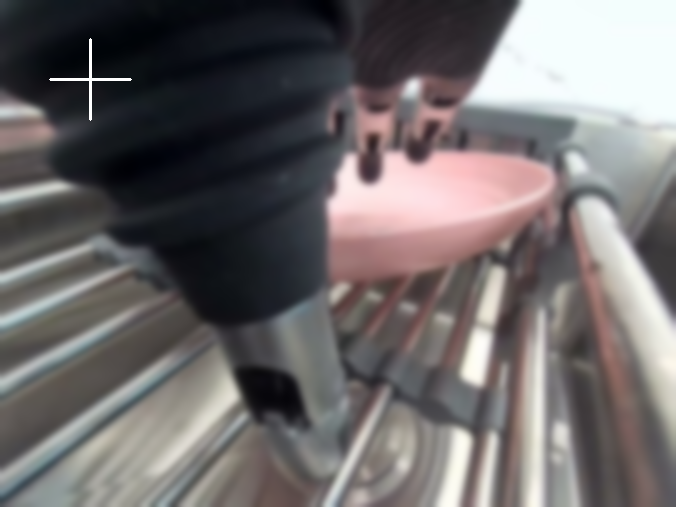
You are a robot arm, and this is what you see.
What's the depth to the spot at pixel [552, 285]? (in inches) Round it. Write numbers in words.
Four inches.
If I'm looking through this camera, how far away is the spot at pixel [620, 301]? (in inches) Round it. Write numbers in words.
Two inches.
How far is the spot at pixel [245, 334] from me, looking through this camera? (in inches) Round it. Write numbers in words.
Two inches.
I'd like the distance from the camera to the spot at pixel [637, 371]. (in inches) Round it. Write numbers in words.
Two inches.
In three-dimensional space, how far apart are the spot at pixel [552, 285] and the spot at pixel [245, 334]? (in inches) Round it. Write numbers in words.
Three inches.
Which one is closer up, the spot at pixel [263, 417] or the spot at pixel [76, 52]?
The spot at pixel [76, 52].
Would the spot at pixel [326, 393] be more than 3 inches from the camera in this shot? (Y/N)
N.
